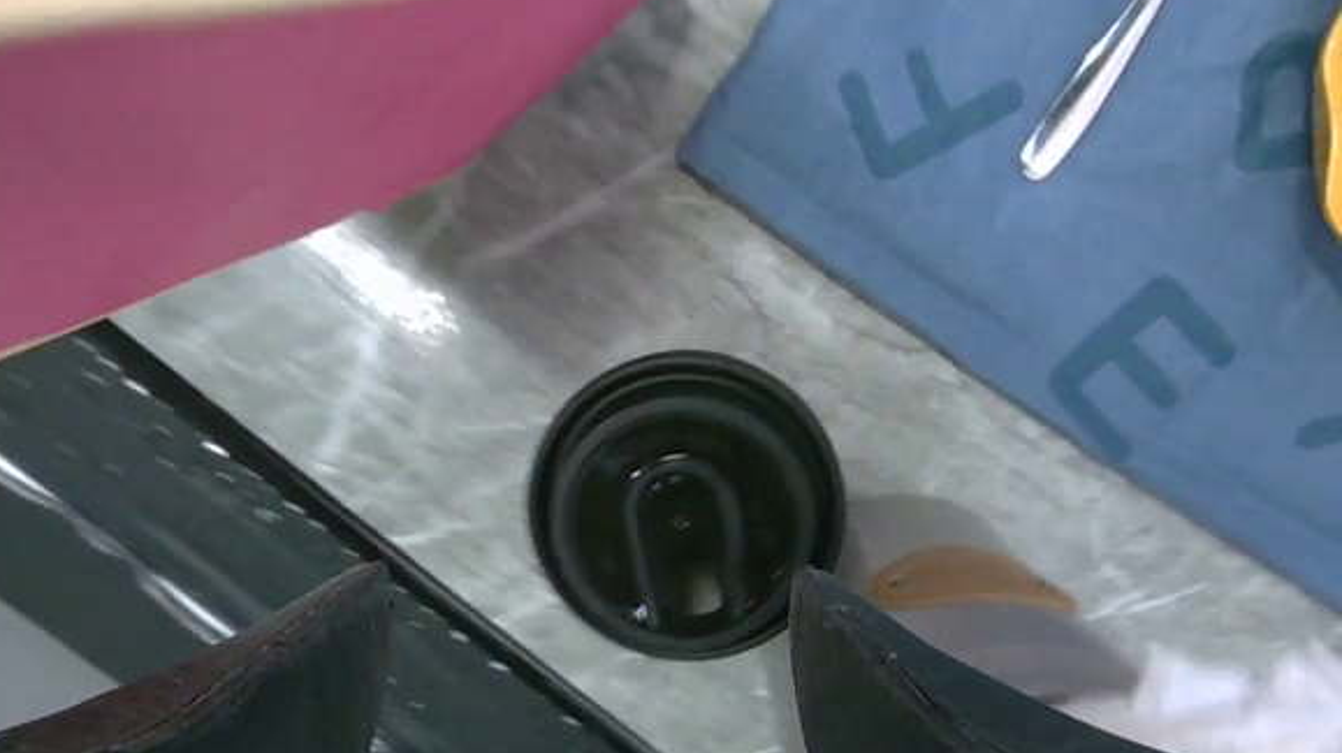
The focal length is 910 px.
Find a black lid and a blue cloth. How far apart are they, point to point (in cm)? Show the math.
Black lid: at (684, 492), depth ≈ 24.3 cm
Blue cloth: at (1148, 295), depth ≈ 31.5 cm
Difference in the image plane ≈ 18.0 cm
Depth difference = 31.5 − 24.3 = 7.2 cm
Distance = √(difference in the image plane² + depth difference²) = √(18.0² + 7.2²) = 19.4 cm
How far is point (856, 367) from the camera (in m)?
0.332
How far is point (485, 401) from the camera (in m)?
0.346
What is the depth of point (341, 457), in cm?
35.6
